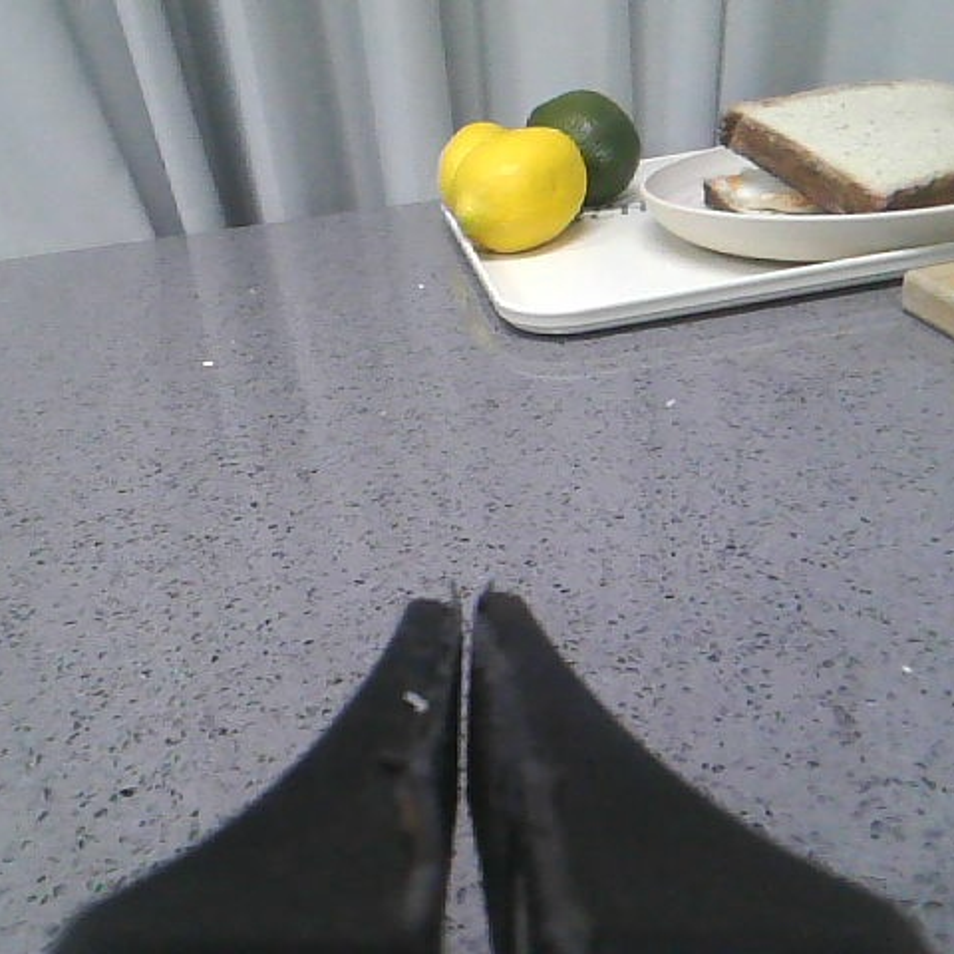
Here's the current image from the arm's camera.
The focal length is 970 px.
- Grasp planning: width of the lemon located at (517,189)?
- 2.9 inches
- Determine whether the bread located at (905,144) or the lime located at (583,114) is closer to the camera.
- the bread
- Give the depth of the white tray relative to the camera.
- 19.1 inches
